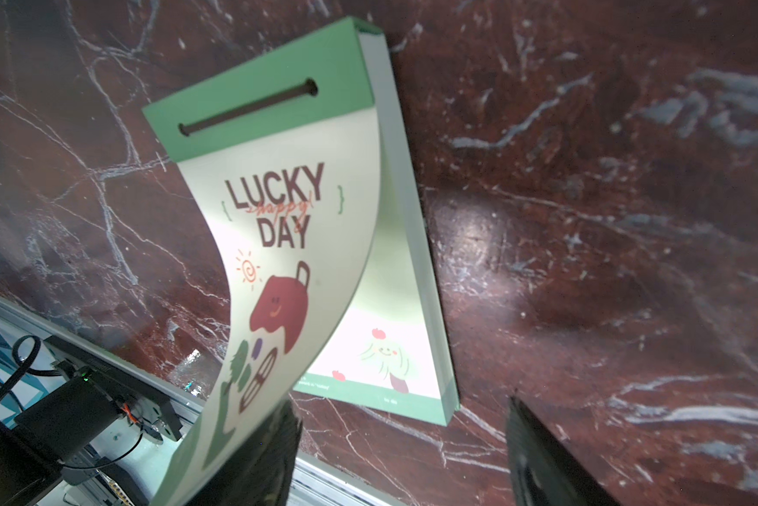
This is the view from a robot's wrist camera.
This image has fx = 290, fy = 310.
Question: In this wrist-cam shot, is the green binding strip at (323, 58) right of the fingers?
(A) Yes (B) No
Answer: B

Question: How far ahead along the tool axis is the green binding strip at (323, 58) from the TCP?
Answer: 2.4 cm

